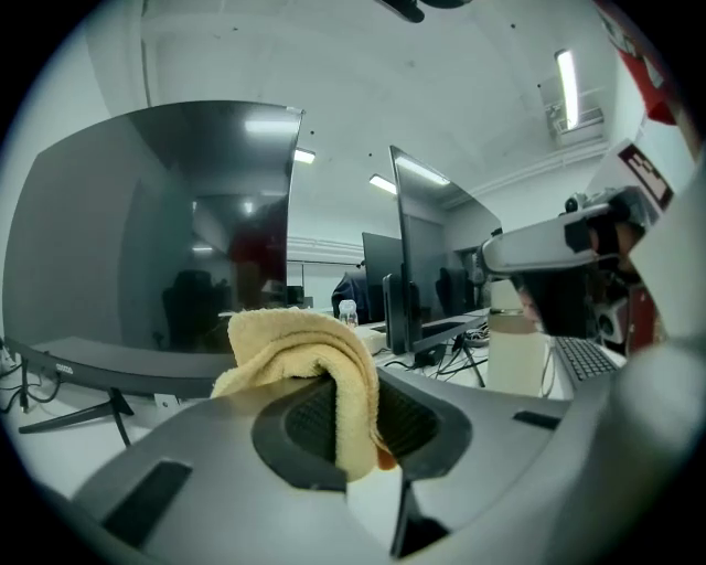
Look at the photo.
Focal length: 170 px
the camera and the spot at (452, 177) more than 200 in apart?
no
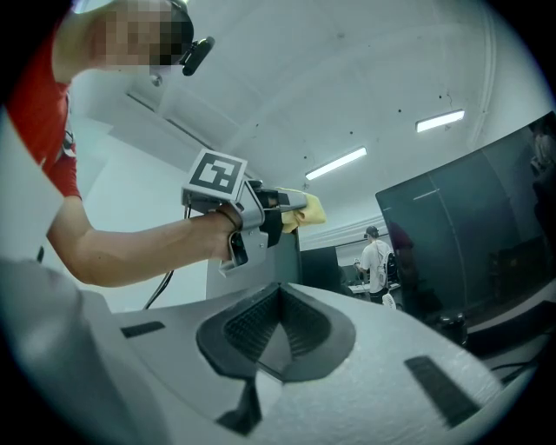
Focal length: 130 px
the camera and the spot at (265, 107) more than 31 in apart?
yes
